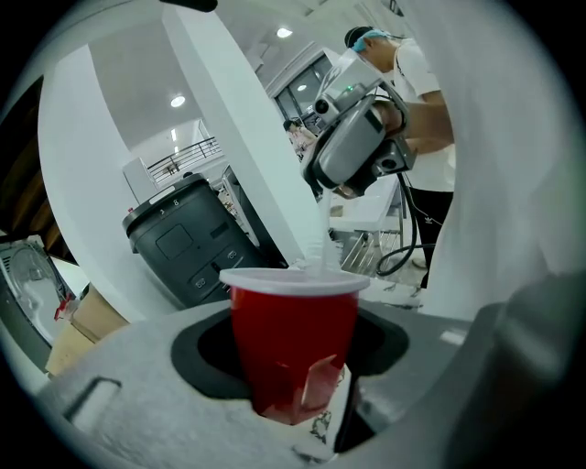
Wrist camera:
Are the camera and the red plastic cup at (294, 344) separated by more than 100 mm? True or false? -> false
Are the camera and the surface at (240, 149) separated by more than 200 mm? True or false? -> true
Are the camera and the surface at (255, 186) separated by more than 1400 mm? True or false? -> false
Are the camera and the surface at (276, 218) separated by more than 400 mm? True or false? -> true
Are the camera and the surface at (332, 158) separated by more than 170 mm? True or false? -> false
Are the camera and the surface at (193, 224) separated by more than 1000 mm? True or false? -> false
